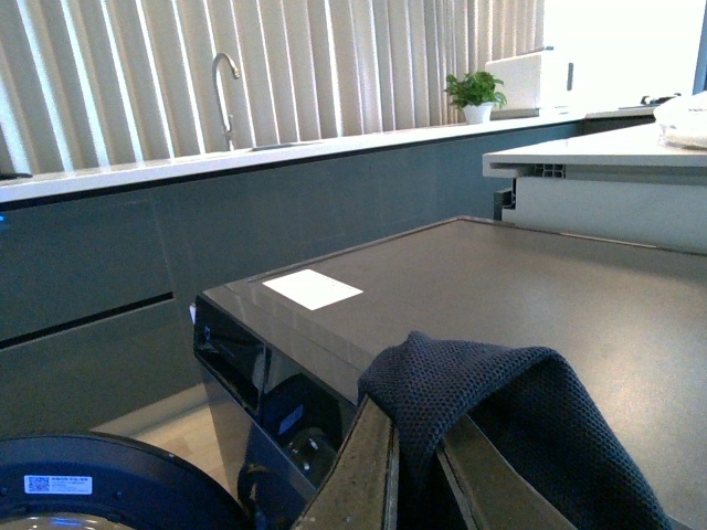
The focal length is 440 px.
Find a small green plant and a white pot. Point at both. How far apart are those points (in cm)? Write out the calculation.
Small green plant: pixel (476, 86), depth ≈ 234.2 cm
White pot: pixel (477, 113), depth ≈ 241.5 cm
Difference across the image ≈ 12.0 cm
Depth difference = 241.5 − 234.2 = 7.3 cm
Distance = √(difference across the image² + depth difference²) = √(12.0² + 7.3²) = 14.0 cm
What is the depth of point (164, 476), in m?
0.535
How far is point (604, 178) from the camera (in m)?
0.643
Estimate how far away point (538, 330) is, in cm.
39.7
